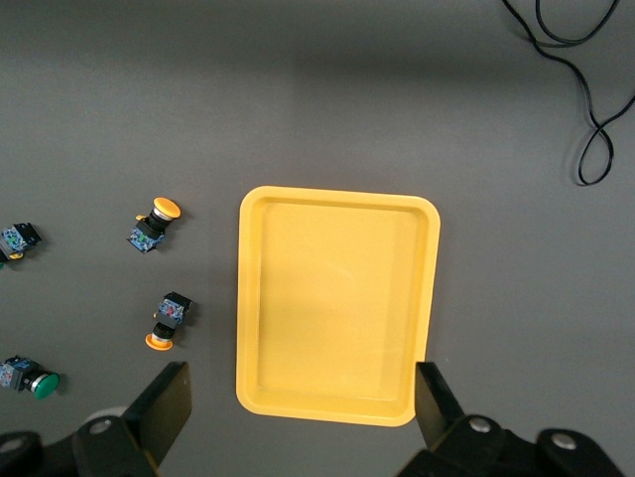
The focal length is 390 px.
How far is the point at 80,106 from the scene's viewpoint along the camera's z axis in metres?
0.537

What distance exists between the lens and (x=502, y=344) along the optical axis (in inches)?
21.74

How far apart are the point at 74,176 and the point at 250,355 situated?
366mm

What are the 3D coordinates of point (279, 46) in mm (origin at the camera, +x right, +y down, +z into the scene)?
(-54, -257, 506)

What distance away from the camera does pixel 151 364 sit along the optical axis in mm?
597

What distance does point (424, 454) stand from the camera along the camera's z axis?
0.087 m

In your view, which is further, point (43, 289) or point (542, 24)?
point (43, 289)

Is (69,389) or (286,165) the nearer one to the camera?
(286,165)

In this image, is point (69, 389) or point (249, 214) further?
point (69, 389)

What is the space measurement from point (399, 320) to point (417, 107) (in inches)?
11.63

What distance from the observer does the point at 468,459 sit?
0.299 feet

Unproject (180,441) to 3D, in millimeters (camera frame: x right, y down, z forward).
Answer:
(-227, 326, 616)

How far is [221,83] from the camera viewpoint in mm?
519

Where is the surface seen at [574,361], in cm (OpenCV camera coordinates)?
(36.8, 17.5, 54.9)

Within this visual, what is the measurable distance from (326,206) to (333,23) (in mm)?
238

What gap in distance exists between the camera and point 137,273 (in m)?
0.574

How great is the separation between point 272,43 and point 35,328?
56.4cm

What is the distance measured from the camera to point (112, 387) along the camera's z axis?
0.608m

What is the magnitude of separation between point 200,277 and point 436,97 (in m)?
0.414

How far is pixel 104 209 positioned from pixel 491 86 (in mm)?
565

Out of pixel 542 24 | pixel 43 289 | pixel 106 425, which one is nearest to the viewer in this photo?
pixel 106 425

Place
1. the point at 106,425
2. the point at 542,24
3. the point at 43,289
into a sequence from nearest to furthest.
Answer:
the point at 106,425 → the point at 542,24 → the point at 43,289

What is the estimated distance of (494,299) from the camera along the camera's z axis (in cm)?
54.2
